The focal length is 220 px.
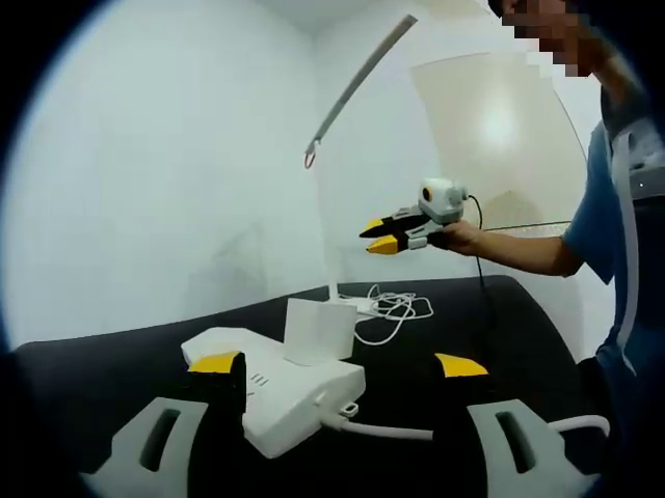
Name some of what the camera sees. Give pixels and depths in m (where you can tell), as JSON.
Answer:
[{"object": "white plug block", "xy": [316, 330], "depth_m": 0.158}, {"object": "power strip", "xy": [281, 389], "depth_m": 0.119}, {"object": "black table", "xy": [124, 348]}]

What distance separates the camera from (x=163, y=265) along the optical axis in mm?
405

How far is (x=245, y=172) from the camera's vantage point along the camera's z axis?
0.616 meters

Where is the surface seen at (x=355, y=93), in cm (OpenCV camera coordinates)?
(7.6, -71.7, 77.7)

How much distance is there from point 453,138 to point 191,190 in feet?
2.625

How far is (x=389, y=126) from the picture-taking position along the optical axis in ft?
2.325

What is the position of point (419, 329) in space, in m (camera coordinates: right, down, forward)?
(0.114, 0.105, 0.284)

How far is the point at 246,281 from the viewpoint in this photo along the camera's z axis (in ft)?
1.978

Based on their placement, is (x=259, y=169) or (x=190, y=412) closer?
(x=190, y=412)

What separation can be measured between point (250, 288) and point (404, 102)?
0.849 metres

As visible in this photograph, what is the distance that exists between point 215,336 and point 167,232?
372 millimetres

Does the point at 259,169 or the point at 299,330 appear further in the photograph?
the point at 259,169

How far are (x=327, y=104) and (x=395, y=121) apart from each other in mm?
401

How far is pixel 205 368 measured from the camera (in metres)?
0.078

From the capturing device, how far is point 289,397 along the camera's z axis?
0.110 metres

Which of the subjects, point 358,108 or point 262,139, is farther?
point 358,108

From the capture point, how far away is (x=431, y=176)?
0.641 metres

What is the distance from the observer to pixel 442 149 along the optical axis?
23.67 inches
